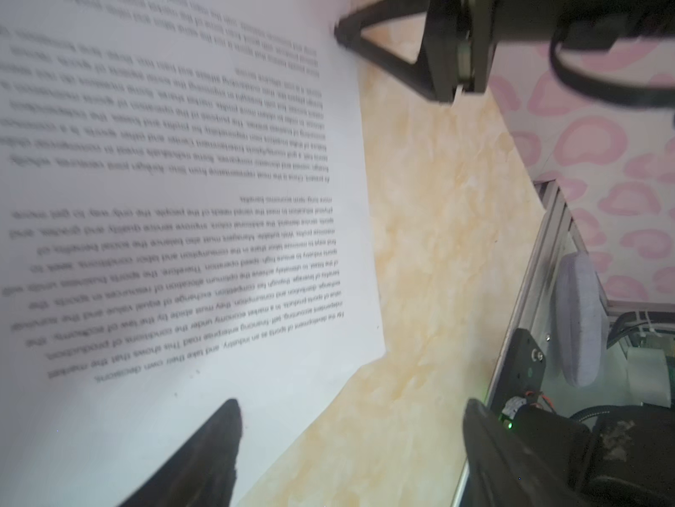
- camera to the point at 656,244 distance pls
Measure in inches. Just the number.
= 15
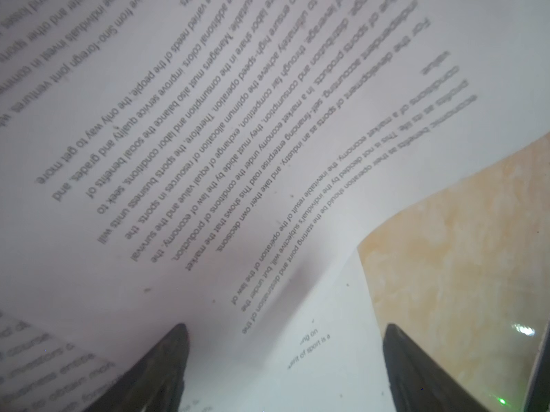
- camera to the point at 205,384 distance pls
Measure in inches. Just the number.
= 4
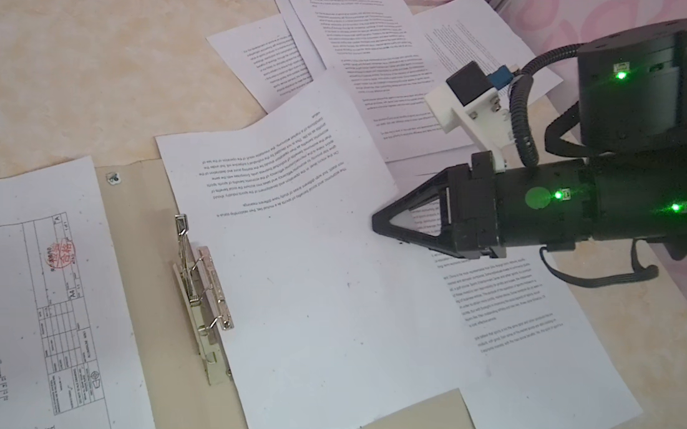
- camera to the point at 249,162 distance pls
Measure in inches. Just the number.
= 17
